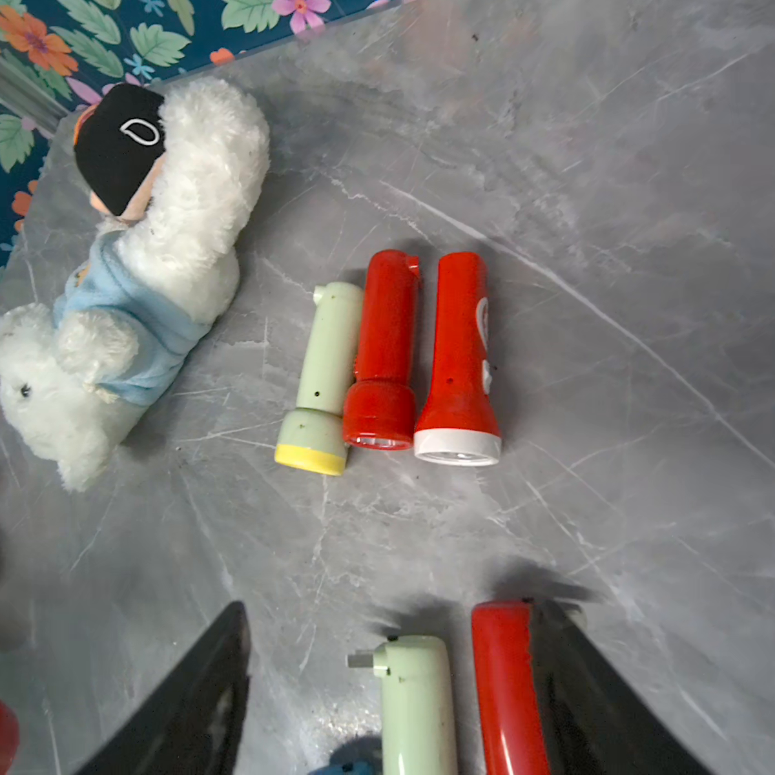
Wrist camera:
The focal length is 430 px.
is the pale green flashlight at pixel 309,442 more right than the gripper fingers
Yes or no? no
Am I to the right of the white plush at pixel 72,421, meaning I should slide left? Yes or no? yes
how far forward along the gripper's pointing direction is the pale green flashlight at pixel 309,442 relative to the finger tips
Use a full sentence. Looking down the gripper's axis, the fingertips are behind the pale green flashlight at pixel 309,442 by 15.8 cm.
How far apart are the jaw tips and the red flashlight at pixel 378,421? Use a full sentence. The Euclidean distance from the gripper fingertips to the red flashlight at pixel 378,421 is 15.9 cm.
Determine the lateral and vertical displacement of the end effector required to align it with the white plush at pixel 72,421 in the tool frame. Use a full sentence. The alignment correction needed for the white plush at pixel 72,421 in gripper coordinates is 23.0 cm left and 8.2 cm down.
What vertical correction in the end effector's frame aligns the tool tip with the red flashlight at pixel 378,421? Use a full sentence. The up/down move of the end effector in its own frame that lines it up with the red flashlight at pixel 378,421 is 4.6 cm down.
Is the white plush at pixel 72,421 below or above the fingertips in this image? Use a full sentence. The white plush at pixel 72,421 appears above the fingertips in the image.
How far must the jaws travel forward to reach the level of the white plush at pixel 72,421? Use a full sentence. The approach depth from the fingertips to the white plush at pixel 72,421 is about 20.9 cm.
